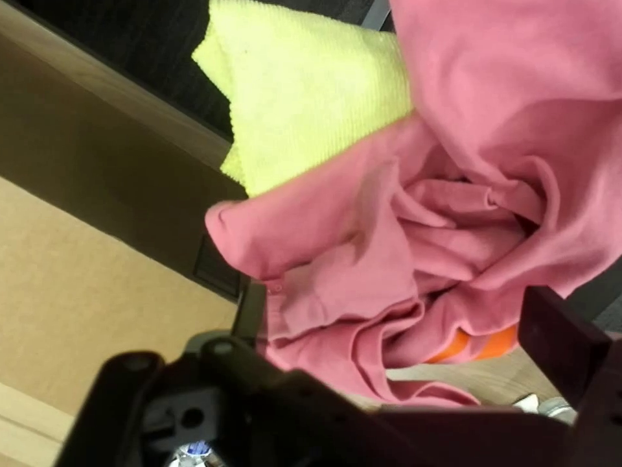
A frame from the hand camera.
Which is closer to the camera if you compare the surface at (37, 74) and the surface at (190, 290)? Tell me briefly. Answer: Going with the surface at (190, 290).
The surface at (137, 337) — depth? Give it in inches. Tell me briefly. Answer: The camera is 13.5 in from the surface at (137, 337).
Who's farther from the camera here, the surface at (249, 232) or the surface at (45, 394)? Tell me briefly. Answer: The surface at (45, 394) is further away.
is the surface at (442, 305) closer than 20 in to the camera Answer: Yes.
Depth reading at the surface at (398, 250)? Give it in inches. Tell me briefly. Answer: Maybe 6.9 in.
